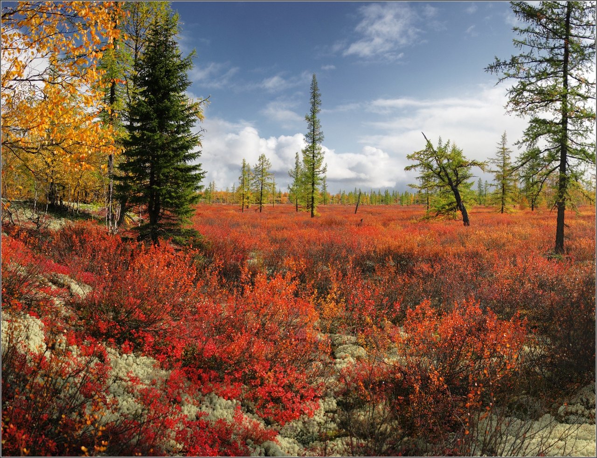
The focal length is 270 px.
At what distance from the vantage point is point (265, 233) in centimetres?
1570

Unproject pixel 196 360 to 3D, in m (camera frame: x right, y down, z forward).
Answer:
(-1.59, 2.04, 4.21)

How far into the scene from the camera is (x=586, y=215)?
1488 centimetres

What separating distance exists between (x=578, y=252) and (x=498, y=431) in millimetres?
9997

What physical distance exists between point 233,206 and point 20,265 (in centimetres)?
6417

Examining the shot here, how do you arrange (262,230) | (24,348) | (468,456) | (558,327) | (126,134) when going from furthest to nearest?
(262,230) → (126,134) → (558,327) → (24,348) → (468,456)

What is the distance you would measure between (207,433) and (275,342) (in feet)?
6.96

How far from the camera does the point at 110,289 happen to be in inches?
202

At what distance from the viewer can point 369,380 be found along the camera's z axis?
3.93 m

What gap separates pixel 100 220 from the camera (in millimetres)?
15516

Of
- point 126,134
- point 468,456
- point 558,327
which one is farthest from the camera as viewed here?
point 126,134

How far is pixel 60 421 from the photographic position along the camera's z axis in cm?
267

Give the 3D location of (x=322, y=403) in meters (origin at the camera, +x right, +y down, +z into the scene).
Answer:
(0.35, 2.50, 3.89)

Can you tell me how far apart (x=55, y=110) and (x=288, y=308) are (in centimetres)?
563

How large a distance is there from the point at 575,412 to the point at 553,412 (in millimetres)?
217

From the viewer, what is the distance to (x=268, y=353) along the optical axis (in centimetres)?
439

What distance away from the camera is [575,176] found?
957 centimetres

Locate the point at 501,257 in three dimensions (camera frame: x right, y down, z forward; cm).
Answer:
(735, 105, 981)

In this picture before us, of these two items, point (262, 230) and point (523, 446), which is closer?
point (523, 446)

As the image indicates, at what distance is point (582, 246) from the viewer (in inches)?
389

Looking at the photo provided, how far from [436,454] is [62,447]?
376cm

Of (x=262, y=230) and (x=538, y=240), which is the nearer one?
(x=538, y=240)

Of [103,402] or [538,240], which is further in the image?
[538,240]
